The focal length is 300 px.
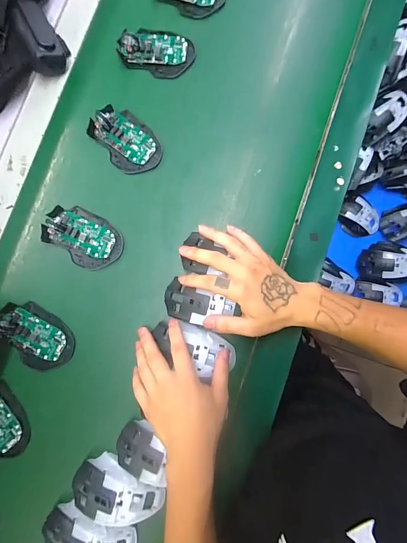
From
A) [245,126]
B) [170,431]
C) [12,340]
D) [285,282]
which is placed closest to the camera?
[170,431]

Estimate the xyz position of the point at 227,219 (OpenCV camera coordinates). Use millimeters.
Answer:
(48, -104, 596)

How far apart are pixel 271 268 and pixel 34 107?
0.432 metres

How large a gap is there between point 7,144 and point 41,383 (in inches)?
14.36

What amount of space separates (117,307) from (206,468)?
310mm

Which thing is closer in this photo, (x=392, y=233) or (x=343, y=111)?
(x=343, y=111)

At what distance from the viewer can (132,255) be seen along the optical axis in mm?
553

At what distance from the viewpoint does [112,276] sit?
0.535 meters

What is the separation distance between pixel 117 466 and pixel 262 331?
257 mm

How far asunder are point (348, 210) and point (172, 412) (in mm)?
535

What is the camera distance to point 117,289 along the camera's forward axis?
541 mm

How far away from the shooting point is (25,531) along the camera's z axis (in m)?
0.379

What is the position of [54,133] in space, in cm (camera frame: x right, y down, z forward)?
(-22.8, -21.0, 45.1)

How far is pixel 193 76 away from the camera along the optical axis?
1.503 ft

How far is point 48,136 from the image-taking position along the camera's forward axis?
1.481 feet

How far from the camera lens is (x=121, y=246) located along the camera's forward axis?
0.429m

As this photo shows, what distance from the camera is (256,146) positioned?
1.778ft

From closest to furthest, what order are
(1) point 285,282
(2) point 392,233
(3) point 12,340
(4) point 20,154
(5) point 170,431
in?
(5) point 170,431, (1) point 285,282, (3) point 12,340, (4) point 20,154, (2) point 392,233

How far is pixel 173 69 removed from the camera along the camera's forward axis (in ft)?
1.468

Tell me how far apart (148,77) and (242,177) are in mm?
227

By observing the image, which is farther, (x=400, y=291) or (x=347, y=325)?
(x=400, y=291)

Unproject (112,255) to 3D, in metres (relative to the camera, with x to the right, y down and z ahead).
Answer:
(-0.130, -0.022, 0.424)

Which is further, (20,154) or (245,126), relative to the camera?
(245,126)
